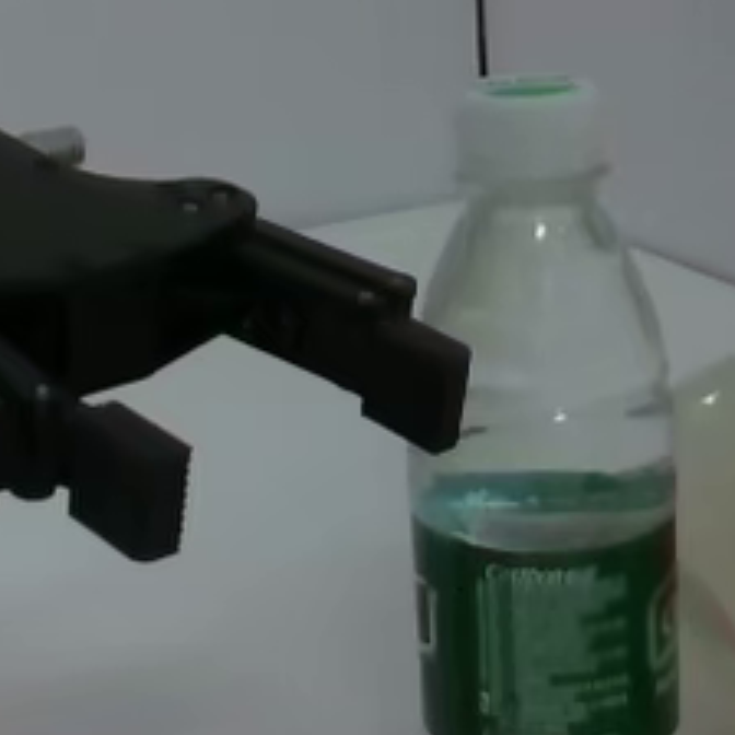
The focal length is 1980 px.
How wide do my fingers need to spread to hold the bottle cap?

Approx. 2.9 centimetres

